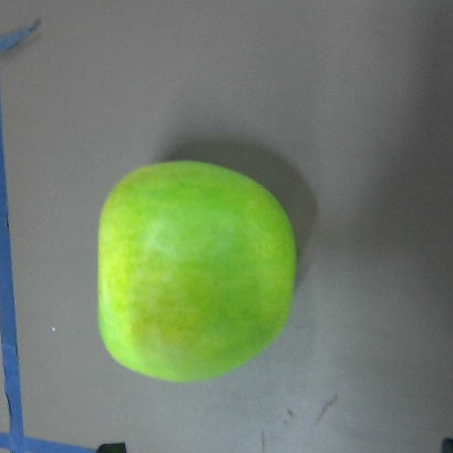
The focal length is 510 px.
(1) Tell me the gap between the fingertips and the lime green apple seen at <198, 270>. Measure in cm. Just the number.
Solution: 6.2
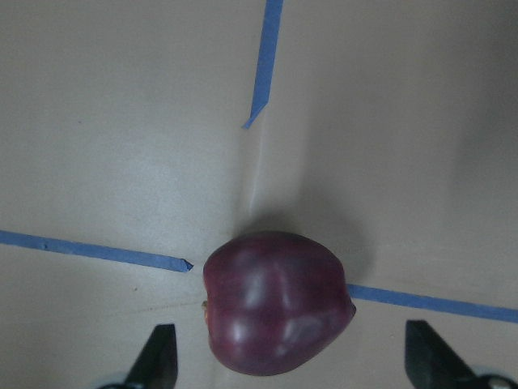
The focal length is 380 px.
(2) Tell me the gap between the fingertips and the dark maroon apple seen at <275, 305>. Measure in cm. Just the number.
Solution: 3.3
